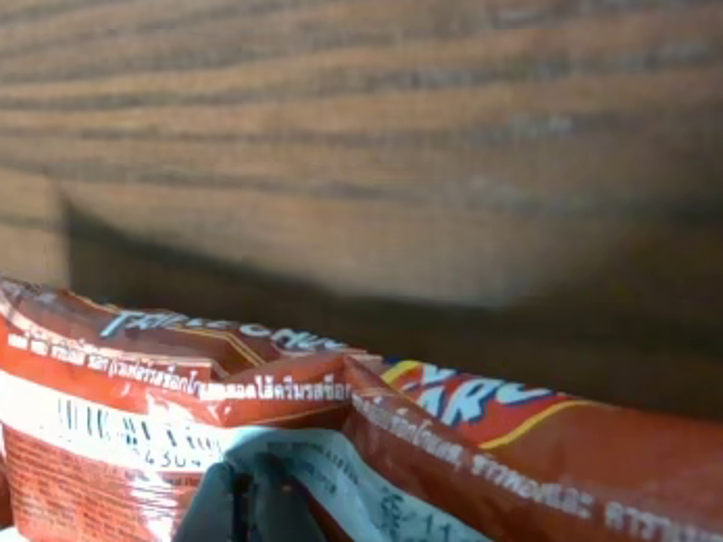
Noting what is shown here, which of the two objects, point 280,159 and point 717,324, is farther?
point 280,159

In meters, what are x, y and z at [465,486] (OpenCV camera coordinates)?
(0.011, 0.024, 0.077)

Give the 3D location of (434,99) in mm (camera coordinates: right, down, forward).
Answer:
(9, -23, 93)

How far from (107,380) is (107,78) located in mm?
60

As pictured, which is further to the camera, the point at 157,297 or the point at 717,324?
the point at 157,297

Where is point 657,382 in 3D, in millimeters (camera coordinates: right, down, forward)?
(32, 12, 82)

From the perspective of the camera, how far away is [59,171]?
0.433 ft

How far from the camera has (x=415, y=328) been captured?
0.314 feet

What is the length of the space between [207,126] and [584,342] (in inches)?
2.64

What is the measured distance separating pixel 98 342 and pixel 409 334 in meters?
0.048

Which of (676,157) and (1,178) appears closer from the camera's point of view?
(676,157)

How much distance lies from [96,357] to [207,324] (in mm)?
18

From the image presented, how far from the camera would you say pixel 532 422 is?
7.8cm

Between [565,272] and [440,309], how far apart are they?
16 mm

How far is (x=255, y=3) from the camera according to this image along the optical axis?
0.107 metres

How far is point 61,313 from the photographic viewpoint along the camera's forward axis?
0.106m

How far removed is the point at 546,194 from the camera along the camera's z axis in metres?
0.087

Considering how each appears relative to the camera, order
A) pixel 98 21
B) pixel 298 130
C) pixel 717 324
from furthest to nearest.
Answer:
pixel 98 21 > pixel 298 130 > pixel 717 324

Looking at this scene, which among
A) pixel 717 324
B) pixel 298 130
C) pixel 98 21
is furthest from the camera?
pixel 98 21

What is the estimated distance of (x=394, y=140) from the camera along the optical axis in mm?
96

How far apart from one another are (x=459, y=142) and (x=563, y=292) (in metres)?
0.023

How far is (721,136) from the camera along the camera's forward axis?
3.10 inches

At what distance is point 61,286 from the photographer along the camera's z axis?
0.436ft
